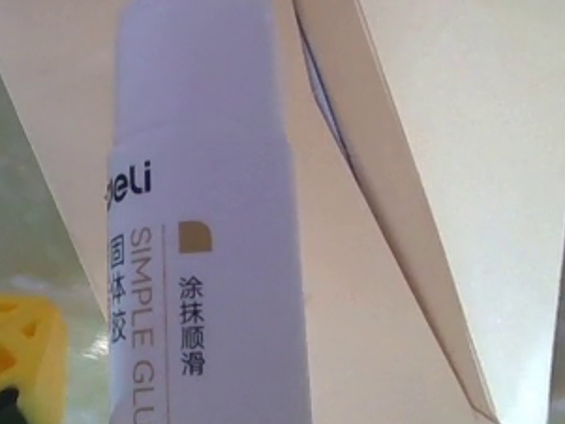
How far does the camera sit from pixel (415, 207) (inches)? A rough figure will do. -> Its depth is about 8 in.
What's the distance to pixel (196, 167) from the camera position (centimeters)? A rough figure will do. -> About 9 cm from the camera.
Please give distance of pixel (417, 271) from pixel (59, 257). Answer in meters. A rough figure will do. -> Looks like 0.12 m.
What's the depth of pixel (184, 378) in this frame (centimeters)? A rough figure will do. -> 8 cm or so.
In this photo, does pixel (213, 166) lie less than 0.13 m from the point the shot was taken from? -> Yes
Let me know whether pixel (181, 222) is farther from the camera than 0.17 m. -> No
